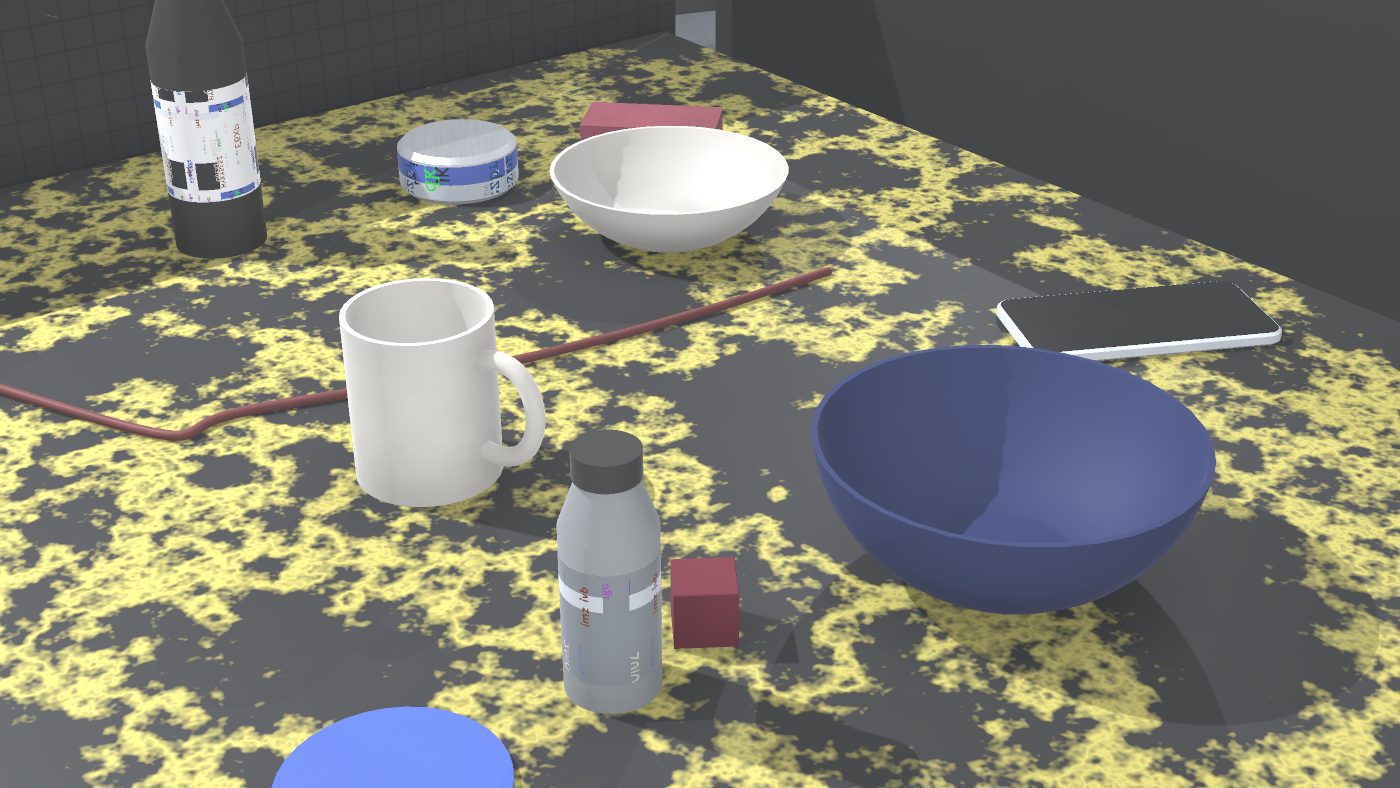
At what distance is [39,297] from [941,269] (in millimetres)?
576

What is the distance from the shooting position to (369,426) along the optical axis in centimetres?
90.4

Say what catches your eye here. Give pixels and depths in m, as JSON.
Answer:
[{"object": "bowl", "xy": [1010, 473], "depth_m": 0.918}]

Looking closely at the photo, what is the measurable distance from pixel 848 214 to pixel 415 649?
1.803 feet

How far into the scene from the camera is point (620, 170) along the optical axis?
4.134 ft

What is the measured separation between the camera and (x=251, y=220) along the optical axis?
118.8 centimetres

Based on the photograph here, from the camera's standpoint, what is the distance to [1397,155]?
115.3cm

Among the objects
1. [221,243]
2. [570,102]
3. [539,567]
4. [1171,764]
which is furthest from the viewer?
[570,102]

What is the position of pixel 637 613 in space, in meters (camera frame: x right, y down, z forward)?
(-0.026, 0.092, 0.751)

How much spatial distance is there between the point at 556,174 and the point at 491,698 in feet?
1.652

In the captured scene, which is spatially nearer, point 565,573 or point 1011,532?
point 565,573

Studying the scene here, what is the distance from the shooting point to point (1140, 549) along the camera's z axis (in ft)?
2.547

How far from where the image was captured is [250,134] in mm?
1170

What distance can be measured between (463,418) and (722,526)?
14.1cm

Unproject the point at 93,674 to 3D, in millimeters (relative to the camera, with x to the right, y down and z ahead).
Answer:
(-269, 124, 797)

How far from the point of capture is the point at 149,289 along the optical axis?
114.4cm

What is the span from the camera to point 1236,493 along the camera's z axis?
0.929m

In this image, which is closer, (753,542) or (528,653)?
(528,653)
